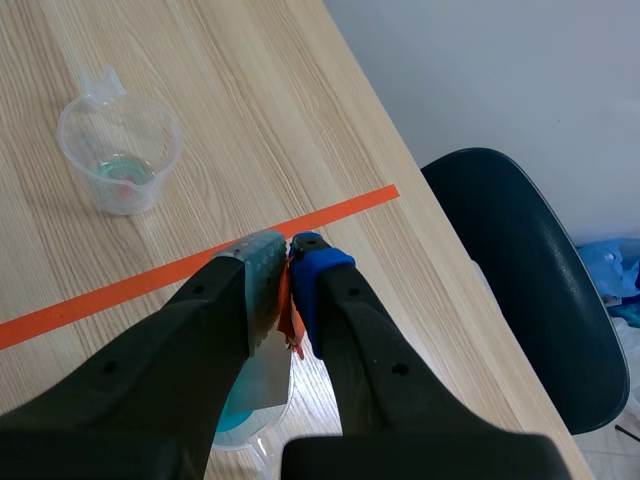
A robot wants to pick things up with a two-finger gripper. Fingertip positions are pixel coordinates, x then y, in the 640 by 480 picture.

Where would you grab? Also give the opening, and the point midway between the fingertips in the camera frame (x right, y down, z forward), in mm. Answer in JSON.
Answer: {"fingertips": [[151, 143], [193, 165]], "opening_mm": 41, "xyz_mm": [-141, -76, 358]}

